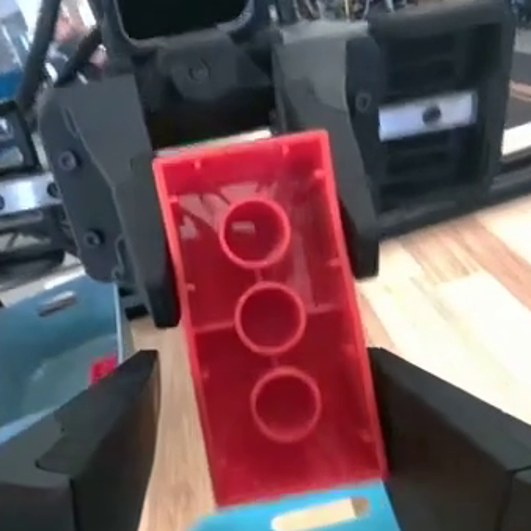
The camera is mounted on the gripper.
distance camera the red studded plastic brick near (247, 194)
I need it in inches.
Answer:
about 3.7 inches
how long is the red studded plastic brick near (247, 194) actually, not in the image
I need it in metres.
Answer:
about 0.064 metres
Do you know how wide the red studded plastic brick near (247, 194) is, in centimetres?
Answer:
about 3.1 centimetres
